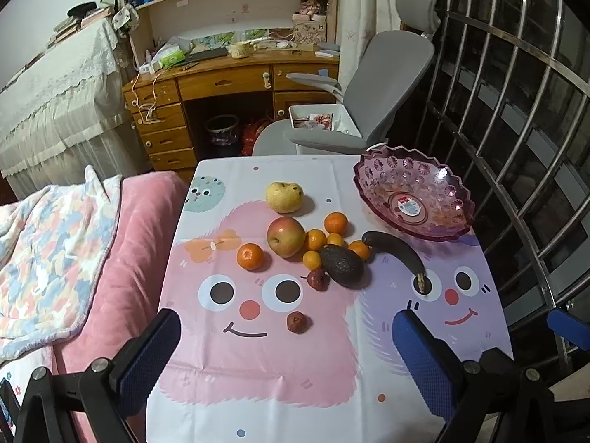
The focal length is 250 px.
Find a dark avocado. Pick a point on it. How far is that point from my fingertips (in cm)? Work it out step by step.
Where the fingertips would meet: at (283, 306), depth ≈ 13.1 cm
Dark avocado: at (342, 266), depth ≈ 39.4 cm
Forward = object depth - fingertip depth = 39.4 - 13.1 = 26.3 cm
Right of the fingertips ≈ 9.3 cm
Down from the fingertips ≈ 0.8 cm
Total distance = √(forward² + right² + down²) = √(26.3² + 9.3² + 0.8²) = 27.9 cm
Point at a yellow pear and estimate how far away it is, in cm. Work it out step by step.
Position in the image: (284, 196)
Opposite edges: (265, 197), (303, 197)
Apparent size = 303 - 265 = 38 px
Actual size ≈ 7.3 cm
Depth = focal length · actual size / apparent size = 250 · 7.3 / 38 = 48.0 cm
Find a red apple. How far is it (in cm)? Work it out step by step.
Position in the image: (286, 235)
Opposite edges: (271, 222), (299, 250)
Apparent size = √((299 - 271)² + (250 - 222)²) = 40 px
Actual size ≈ 6.8 cm
Depth = focal length · actual size / apparent size = 250 · 6.8 / 40 = 42.5 cm
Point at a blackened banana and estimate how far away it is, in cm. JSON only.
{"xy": [399, 251], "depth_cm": 43.6}
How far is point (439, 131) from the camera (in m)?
0.739
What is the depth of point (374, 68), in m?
0.747
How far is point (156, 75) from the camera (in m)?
1.054
